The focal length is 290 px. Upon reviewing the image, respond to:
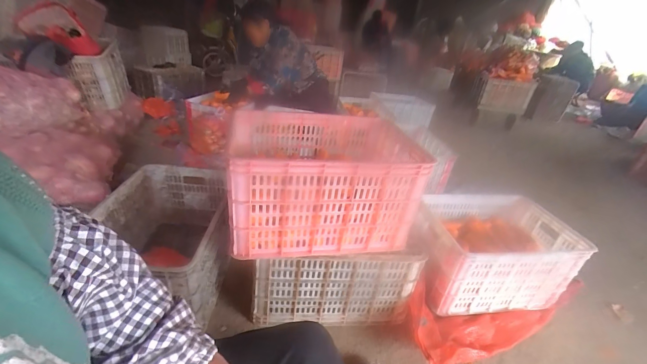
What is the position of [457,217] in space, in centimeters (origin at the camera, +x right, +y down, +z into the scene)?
(51.9, 13.9, 113.3)

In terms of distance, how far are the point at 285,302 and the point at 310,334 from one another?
0.408 m

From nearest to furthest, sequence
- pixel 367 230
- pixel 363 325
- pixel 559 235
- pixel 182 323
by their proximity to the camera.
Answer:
pixel 182 323 < pixel 367 230 < pixel 363 325 < pixel 559 235

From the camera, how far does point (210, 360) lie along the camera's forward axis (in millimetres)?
301

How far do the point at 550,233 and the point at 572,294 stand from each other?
0.773 feet

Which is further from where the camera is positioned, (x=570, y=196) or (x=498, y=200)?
(x=570, y=196)

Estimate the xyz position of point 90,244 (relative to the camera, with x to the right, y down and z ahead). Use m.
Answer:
(-0.197, 0.053, 0.248)

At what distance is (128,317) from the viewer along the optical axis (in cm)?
29.3

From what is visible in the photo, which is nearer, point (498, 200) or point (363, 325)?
point (363, 325)

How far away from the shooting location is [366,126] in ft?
3.040

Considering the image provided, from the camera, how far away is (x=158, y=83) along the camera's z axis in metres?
2.113

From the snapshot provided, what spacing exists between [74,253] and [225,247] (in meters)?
0.748

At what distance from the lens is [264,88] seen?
1754 millimetres

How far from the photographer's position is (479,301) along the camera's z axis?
940 mm

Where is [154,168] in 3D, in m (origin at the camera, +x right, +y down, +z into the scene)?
(-0.620, -0.049, 1.074)

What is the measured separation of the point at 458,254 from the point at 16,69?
1.786 m

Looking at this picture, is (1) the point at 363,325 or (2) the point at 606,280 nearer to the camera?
(1) the point at 363,325

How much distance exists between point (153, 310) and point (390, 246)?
2.069 feet

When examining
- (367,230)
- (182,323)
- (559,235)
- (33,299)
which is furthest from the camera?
(559,235)

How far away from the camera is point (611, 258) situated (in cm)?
128.6

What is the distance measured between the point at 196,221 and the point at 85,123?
35.28 inches

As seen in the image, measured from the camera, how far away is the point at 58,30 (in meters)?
1.250

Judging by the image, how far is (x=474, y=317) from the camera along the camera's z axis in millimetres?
930
